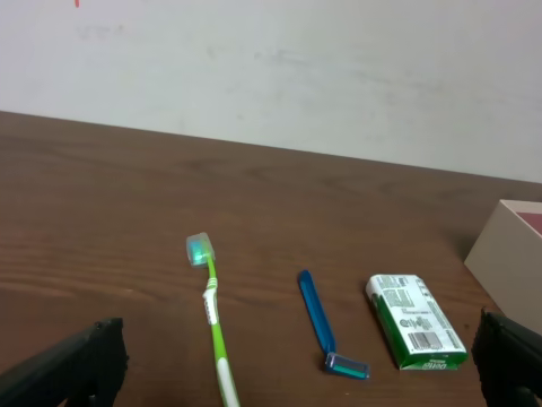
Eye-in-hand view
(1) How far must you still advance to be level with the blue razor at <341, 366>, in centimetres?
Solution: about 12 centimetres
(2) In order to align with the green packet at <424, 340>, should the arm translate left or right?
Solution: right
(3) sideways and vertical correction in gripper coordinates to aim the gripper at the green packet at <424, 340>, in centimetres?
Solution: 10 centimetres right, 15 centimetres down
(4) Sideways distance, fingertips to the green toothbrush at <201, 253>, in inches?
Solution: 3 inches left
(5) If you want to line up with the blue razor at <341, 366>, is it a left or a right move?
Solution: right
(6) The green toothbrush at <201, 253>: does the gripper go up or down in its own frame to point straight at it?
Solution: down
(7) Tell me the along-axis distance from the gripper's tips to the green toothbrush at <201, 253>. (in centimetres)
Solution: about 22 centimetres
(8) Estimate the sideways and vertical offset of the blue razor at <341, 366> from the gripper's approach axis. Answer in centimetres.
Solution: 4 centimetres right, 16 centimetres down
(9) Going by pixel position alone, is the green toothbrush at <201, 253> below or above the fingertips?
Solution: above
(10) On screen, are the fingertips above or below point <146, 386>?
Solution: above
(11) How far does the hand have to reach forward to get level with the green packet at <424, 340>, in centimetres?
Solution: about 14 centimetres
